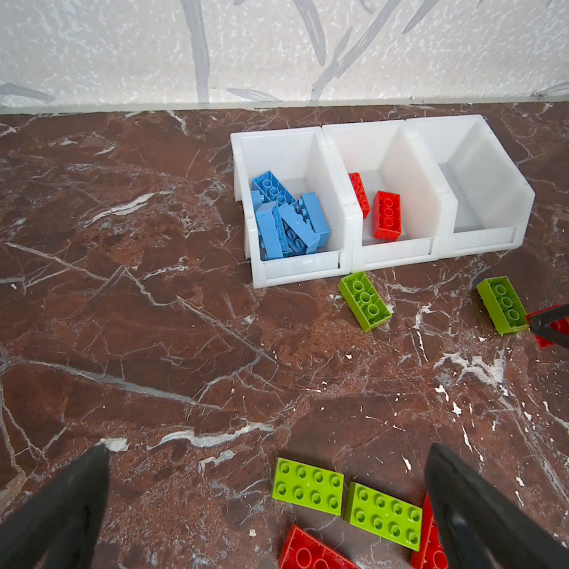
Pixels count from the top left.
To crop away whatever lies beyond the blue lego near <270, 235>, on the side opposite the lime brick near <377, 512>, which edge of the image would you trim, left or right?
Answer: left
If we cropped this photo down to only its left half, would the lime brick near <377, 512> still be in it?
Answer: no
